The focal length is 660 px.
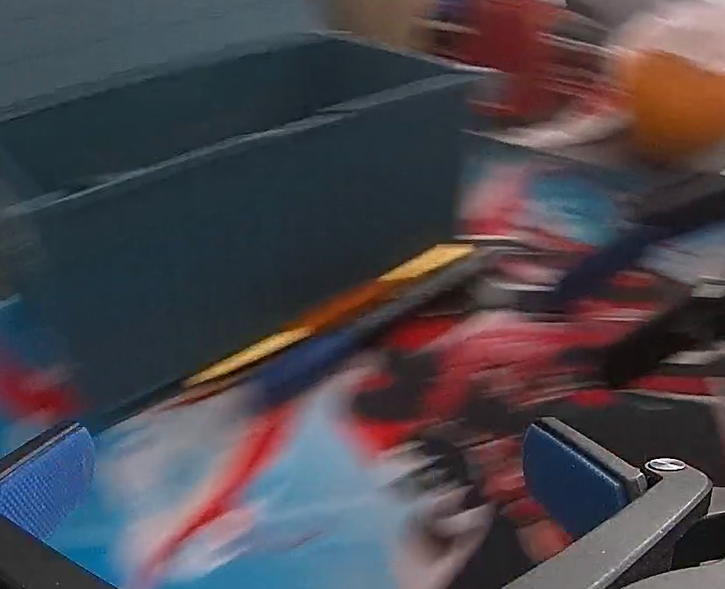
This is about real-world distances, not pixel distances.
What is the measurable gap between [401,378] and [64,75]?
202mm

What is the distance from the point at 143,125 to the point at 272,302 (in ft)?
0.388

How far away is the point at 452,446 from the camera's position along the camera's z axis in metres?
0.236

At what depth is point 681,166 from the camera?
1.431 feet

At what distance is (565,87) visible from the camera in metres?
0.595

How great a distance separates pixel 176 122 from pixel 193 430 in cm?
16.2

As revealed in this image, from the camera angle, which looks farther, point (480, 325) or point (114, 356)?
point (480, 325)

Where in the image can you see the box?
(203, 150)

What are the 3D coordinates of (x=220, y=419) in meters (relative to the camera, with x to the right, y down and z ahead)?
(-0.053, 0.048, 0.244)

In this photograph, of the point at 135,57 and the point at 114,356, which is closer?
the point at 114,356

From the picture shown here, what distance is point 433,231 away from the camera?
0.324 m

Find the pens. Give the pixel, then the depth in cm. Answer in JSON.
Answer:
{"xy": [354, 309], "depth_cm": 28.7}

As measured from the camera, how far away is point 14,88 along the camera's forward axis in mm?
254

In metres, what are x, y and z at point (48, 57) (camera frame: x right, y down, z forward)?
(-0.142, -0.108, 0.263)

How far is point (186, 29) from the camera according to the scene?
307 millimetres

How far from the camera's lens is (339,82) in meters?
0.362

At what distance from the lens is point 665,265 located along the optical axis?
0.339 metres

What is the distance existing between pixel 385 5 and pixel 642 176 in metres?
0.264

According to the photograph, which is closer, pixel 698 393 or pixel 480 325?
pixel 698 393
